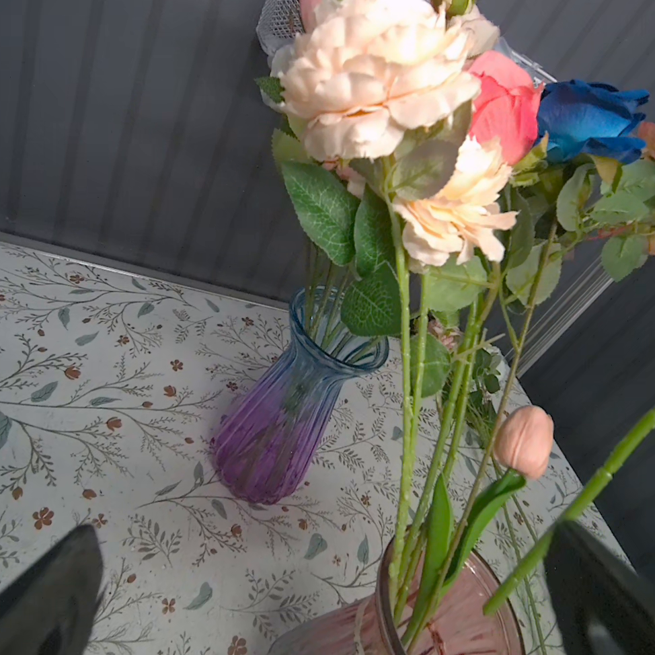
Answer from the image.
Should the TCP slide left or right to align with the purple vase located at (x=272, y=430)? Answer in a sentence.

I'm going with left.

What's the left-right and up-down distance between where the gripper is pointing and the pink vase located at (x=469, y=649)? Answer in millimeters. Tell me briefly.

94 mm right and 231 mm down.

